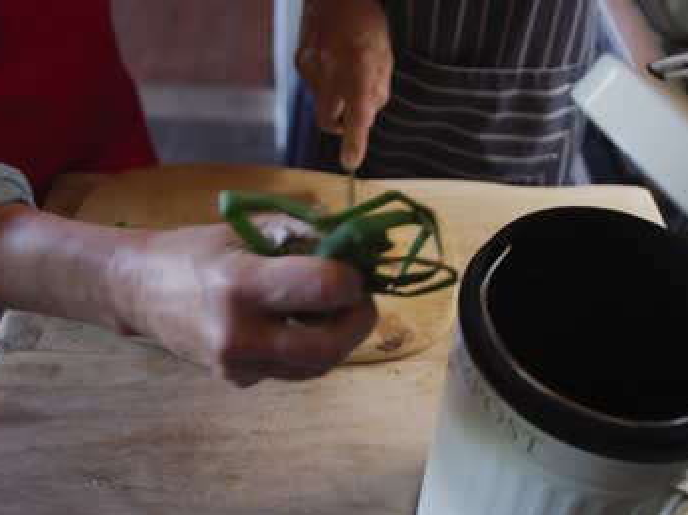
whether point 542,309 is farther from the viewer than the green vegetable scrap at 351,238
yes

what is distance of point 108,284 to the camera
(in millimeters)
726

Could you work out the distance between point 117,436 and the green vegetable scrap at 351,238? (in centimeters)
31.5

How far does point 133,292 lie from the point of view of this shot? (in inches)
28.1

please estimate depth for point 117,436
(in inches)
34.5

